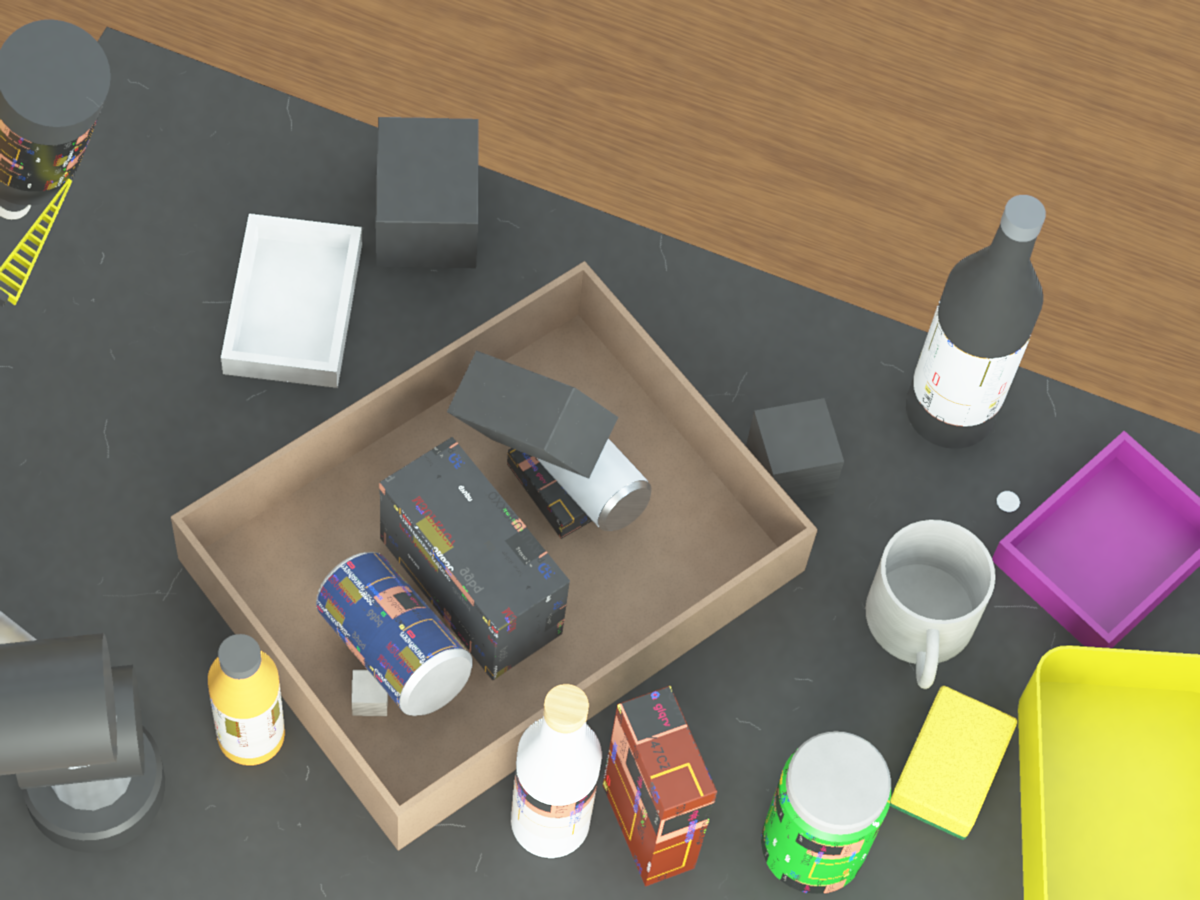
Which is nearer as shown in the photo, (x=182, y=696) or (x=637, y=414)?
(x=182, y=696)

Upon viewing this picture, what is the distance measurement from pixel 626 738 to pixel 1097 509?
1.645 feet

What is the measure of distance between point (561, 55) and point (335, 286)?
1.270 meters

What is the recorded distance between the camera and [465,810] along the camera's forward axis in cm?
200.6

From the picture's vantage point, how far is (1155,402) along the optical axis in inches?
127.05

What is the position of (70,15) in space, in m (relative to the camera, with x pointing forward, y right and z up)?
(3.392, -0.682, 0.560)

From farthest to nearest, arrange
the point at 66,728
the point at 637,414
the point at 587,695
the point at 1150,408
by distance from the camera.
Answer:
1. the point at 1150,408
2. the point at 637,414
3. the point at 587,695
4. the point at 66,728

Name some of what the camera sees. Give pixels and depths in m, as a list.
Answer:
- mug (929, 594): 2.112 m

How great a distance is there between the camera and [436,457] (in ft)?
6.666

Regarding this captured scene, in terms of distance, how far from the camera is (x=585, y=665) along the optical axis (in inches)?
81.31

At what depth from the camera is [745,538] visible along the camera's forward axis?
2.126 meters

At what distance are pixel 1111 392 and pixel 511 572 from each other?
4.691 feet

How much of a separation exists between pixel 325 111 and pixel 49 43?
0.535 meters

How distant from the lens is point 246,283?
2188 mm

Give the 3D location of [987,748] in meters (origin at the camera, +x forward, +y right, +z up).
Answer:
(2.024, 0.298, -0.229)

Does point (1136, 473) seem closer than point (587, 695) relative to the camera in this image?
No

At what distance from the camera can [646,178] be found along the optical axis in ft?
10.932

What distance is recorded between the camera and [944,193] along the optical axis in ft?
10.993
